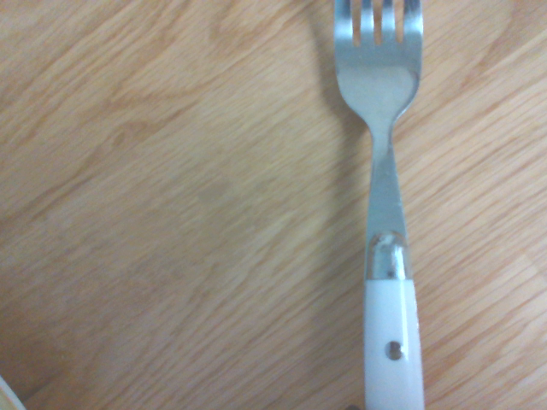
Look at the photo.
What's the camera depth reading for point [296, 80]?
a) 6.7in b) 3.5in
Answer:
a
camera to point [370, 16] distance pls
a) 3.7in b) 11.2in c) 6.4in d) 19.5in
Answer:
c
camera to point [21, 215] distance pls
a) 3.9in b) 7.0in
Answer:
b
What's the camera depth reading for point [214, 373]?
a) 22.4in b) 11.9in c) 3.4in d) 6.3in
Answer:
d
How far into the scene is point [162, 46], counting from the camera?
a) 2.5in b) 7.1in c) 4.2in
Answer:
b
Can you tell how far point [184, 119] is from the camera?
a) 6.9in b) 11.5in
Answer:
a
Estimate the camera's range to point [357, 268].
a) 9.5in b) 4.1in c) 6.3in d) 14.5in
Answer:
c
